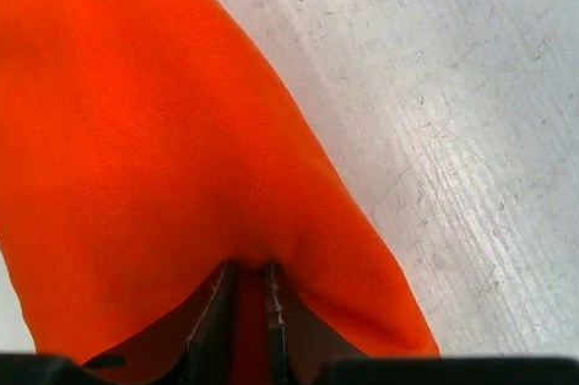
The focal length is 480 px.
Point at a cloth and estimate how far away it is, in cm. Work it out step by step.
Pixel: (144, 153)
Endpoints: (0, 246), (274, 72)
Span in the image = √((274 − 0)² + (246 − 72)²) = 325 px
Physical span ≈ 10.1 cm
Depth = focal length × physical span / span in the image = 480 × 10.1 / 325 = 14.9 cm
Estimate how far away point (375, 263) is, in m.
0.137
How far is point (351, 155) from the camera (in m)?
0.174
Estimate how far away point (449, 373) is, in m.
0.033
